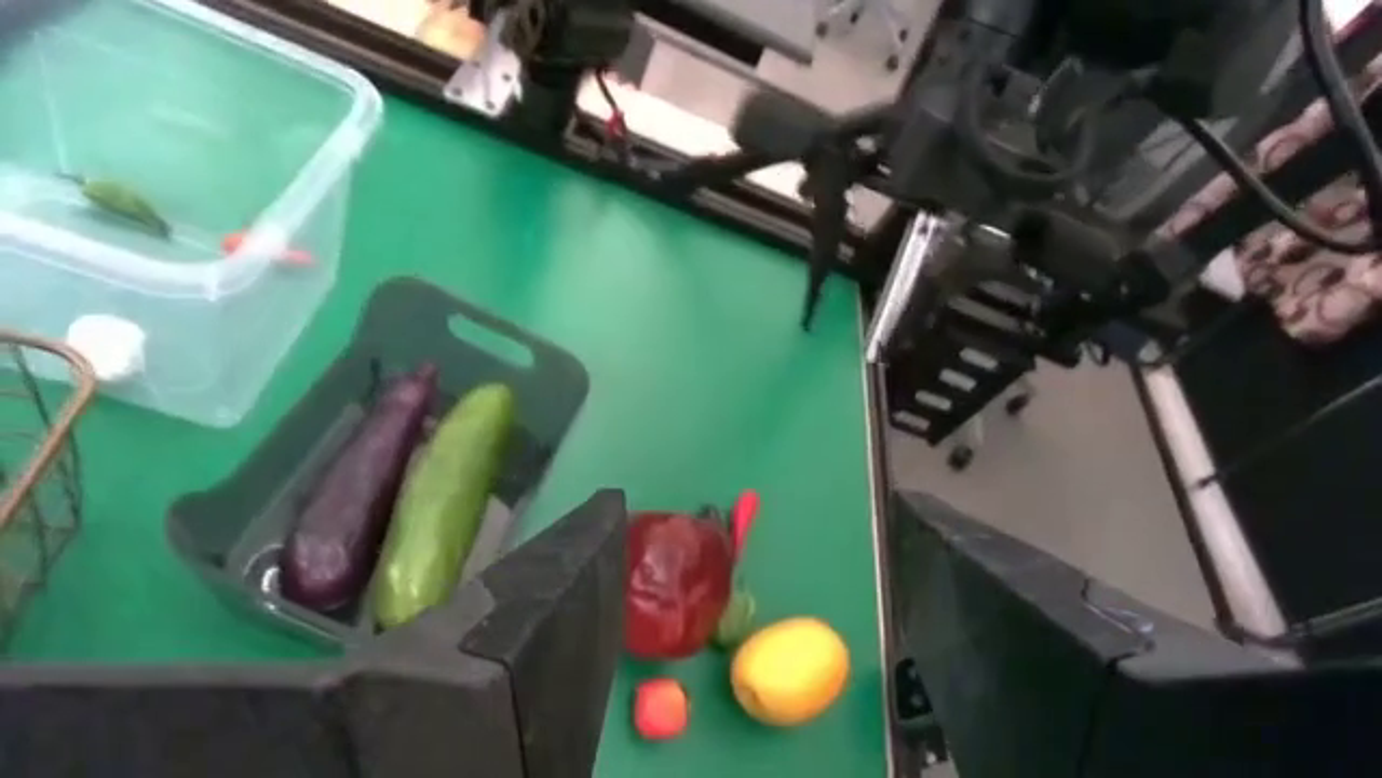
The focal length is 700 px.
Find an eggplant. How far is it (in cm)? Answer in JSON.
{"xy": [333, 541], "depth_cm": 35.0}
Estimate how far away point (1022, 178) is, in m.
0.26
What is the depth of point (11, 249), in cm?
27.3
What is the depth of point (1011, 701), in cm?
7.0
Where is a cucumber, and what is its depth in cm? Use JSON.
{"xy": [454, 474], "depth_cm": 39.2}
